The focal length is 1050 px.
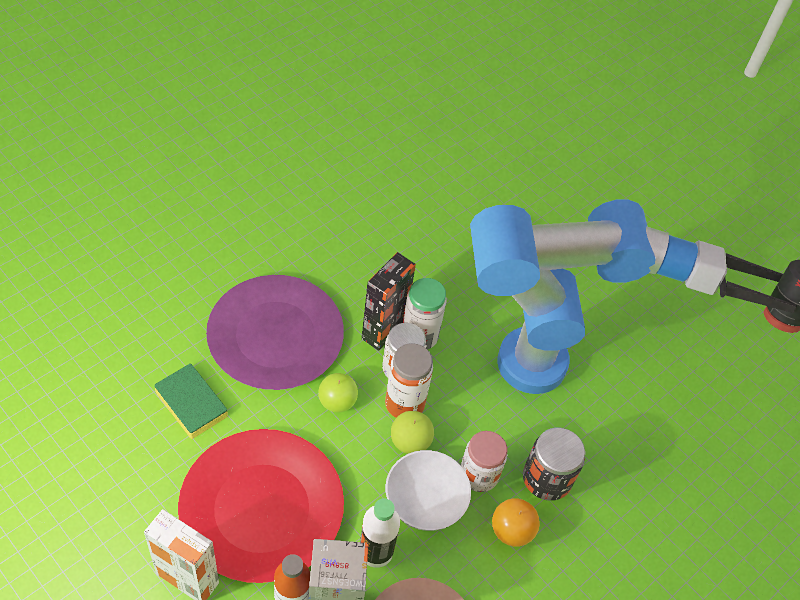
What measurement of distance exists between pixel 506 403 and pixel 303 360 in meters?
0.368

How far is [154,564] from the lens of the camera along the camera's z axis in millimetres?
1595

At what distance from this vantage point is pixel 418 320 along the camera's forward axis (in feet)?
5.990

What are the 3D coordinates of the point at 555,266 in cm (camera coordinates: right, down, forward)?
(24.5, -5.3, 165.8)

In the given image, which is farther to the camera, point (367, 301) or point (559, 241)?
point (367, 301)

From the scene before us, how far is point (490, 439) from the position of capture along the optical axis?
170.4cm

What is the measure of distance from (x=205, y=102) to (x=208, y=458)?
32.76 inches

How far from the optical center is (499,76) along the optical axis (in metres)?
2.331

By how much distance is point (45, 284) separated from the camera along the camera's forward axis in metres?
1.918

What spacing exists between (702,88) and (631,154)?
286 mm

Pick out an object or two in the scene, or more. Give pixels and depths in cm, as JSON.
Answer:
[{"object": "sponge", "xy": [191, 401], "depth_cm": 177.9}, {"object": "plate", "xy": [275, 332], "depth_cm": 189.9}]

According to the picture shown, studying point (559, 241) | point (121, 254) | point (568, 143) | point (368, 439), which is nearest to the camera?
point (559, 241)

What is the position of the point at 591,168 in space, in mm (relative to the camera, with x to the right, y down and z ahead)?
(400, -275, 2199)

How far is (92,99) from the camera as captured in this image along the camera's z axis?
2185 millimetres

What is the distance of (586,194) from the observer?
7.076 feet

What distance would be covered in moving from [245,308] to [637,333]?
0.730m

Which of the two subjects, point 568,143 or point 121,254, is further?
point 568,143

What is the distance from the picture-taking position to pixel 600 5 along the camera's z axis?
98.33 inches
